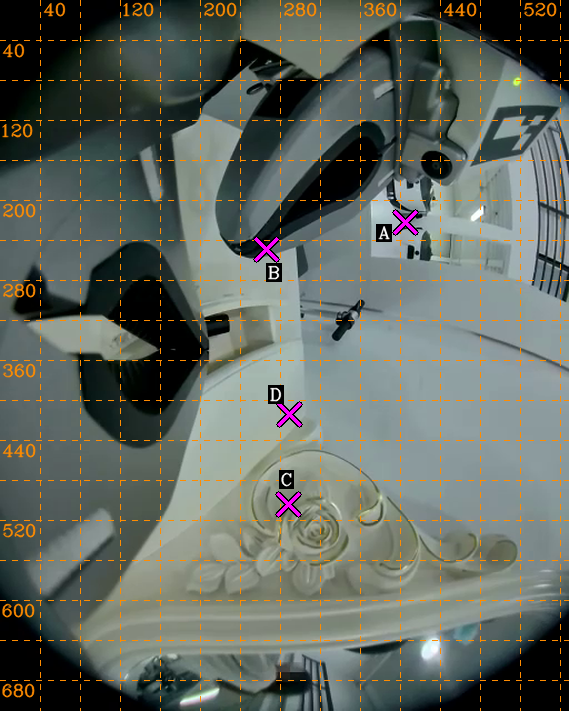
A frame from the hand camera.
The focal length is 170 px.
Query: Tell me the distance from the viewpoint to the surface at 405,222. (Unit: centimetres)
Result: roughly 173.4 cm
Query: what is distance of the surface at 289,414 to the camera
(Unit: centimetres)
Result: roughly 20.8 cm
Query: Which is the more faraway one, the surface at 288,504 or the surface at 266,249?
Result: the surface at 288,504
